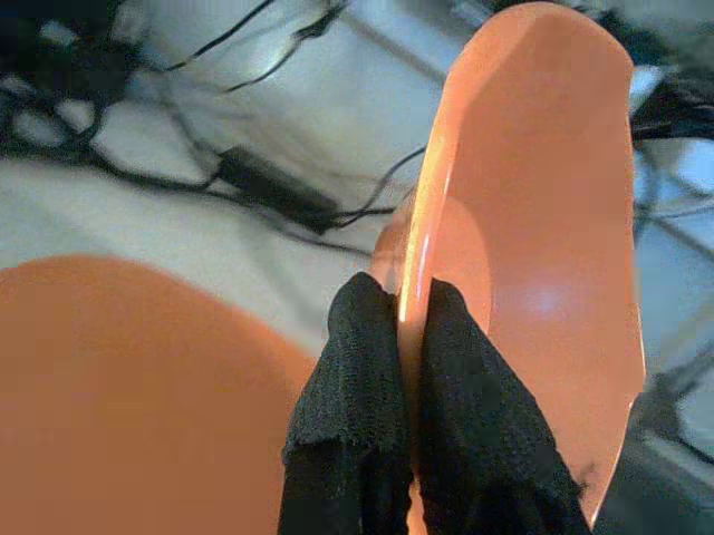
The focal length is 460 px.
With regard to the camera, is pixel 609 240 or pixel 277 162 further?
pixel 277 162

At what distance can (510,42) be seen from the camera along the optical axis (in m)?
0.098

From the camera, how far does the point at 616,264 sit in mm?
198

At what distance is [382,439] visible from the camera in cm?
5.8

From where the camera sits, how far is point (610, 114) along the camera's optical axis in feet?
0.531

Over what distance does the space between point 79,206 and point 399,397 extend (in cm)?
32.1

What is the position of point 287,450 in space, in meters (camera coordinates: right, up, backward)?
(-0.010, -0.024, -0.062)

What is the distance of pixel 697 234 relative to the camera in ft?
1.477

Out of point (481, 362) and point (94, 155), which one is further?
point (94, 155)

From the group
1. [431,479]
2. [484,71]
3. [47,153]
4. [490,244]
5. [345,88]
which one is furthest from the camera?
[345,88]

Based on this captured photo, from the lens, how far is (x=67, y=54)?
398 millimetres

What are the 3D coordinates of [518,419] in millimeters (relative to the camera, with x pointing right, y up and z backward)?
(22, -20, -61)

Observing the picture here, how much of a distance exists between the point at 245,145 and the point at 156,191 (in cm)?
14.6

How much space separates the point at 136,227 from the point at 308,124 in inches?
9.43

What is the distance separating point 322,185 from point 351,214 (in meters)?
0.046

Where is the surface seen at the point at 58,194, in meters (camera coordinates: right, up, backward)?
(-0.206, 0.054, -0.306)

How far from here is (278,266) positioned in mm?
386

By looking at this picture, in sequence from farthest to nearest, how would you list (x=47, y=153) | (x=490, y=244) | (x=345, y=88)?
(x=345, y=88) > (x=47, y=153) > (x=490, y=244)

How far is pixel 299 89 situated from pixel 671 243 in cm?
42.9

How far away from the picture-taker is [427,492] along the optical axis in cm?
6.8

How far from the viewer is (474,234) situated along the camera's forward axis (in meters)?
0.184

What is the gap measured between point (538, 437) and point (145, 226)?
1.077 ft

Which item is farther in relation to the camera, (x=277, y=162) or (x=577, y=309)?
(x=277, y=162)
